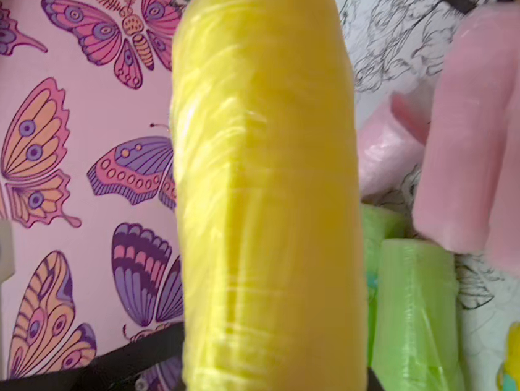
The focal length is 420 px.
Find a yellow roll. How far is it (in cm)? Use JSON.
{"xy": [262, 107], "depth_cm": 8.2}
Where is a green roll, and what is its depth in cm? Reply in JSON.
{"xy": [415, 360], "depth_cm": 24.4}
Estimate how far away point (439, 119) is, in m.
0.28
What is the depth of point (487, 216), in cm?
24.9
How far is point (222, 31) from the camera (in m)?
0.09
